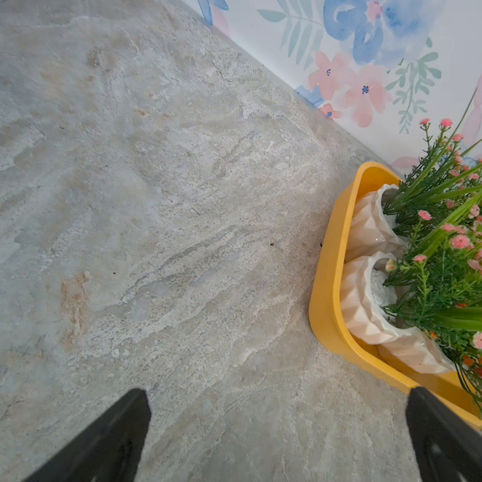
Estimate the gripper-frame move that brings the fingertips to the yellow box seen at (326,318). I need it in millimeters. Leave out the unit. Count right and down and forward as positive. (+45, +88, +139)
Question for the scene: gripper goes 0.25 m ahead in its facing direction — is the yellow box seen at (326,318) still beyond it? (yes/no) No
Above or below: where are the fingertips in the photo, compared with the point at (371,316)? Below
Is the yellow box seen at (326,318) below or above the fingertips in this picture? Above
